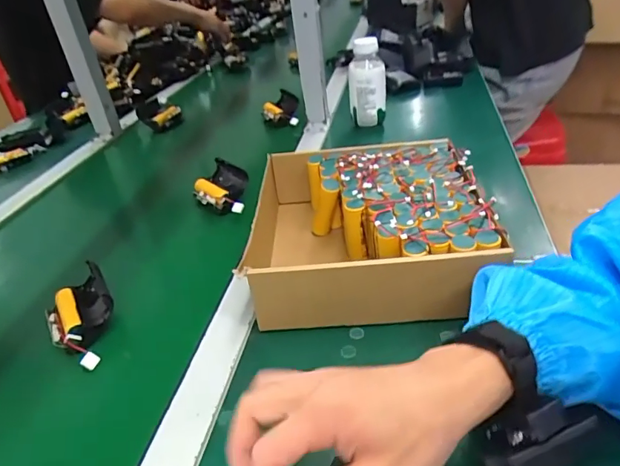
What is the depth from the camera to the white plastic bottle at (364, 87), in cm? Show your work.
Opposite edges: (365, 37), (369, 127)
True size parallel to the image plane ≈ 15.3 cm
Size in the image = √((369 - 365)² + (127 - 37)²) = 90 px
Focal length ≈ 470 px
Depth = focal length · true size / size in the image = 470 · 15.3 / 90 = 79.9 cm
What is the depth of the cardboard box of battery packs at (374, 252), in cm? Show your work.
Opposite edges: (237, 271), (512, 248)
True size parallel to the image plane ≈ 29.6 cm
Size in the image = √((512 - 237)² + (271 - 248)²) = 276 px
Depth = focal length · true size / size in the image = 470 · 29.6 / 276 = 50.4 cm
